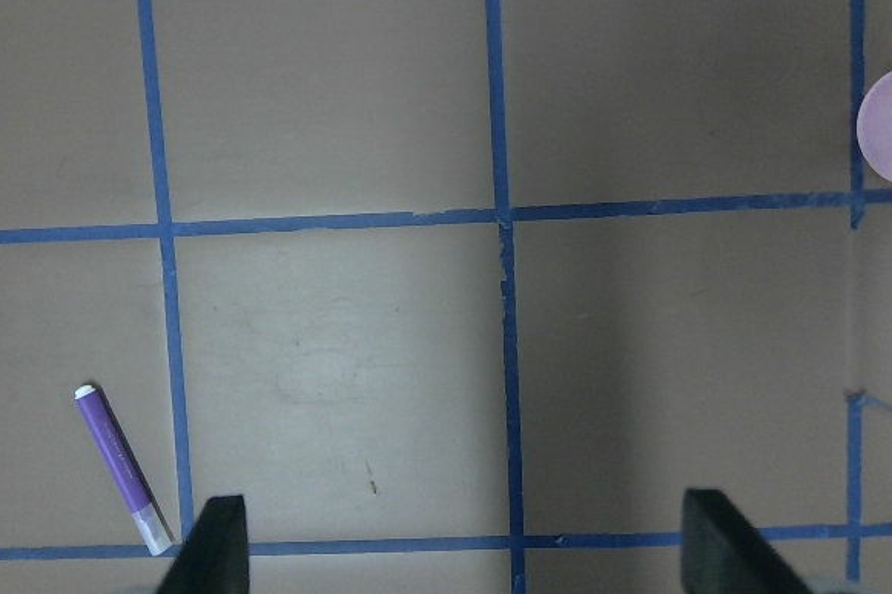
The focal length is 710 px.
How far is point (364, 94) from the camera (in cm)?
49.8
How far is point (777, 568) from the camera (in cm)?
11.4
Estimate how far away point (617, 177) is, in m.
0.496
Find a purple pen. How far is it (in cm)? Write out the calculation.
Pixel: (109, 438)
Opposite edges: (82, 386), (164, 550)
Apparent span = sqrt((164 - 82)^2 + (550 - 386)^2) = 183 px
True span ≈ 13.5 cm
Distance = focal length * true span / apparent span = 710 * 13.5 / 183 = 52.4 cm
